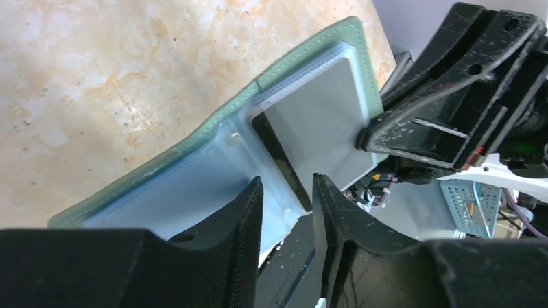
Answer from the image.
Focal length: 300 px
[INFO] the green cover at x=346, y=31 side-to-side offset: 2.4 cm to the right
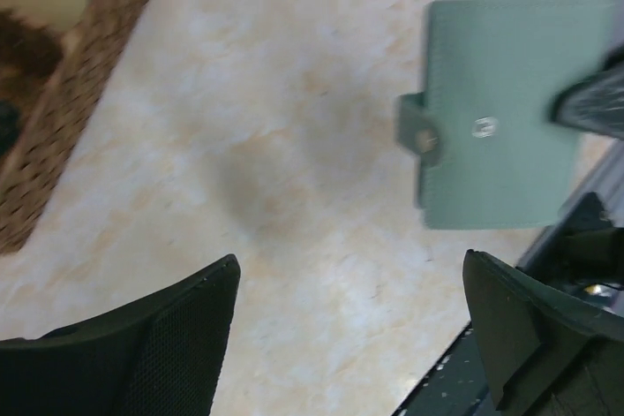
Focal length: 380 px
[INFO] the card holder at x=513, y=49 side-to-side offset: 6.6 cm to the right
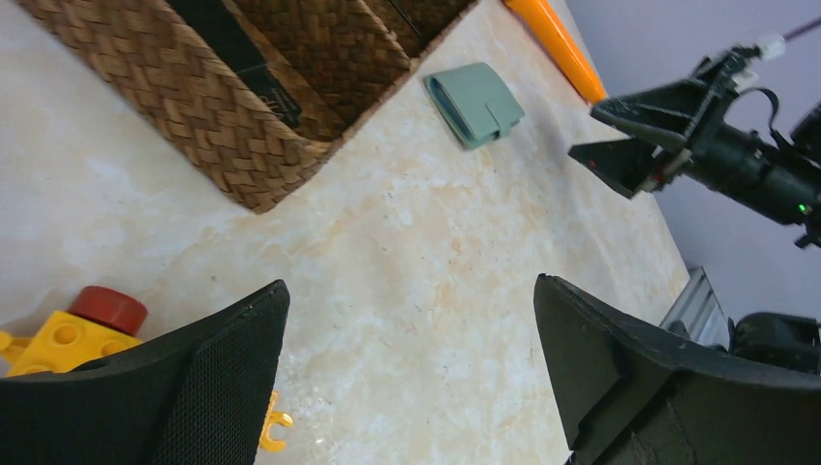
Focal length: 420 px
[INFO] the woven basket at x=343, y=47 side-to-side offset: 4.9 cm to the left
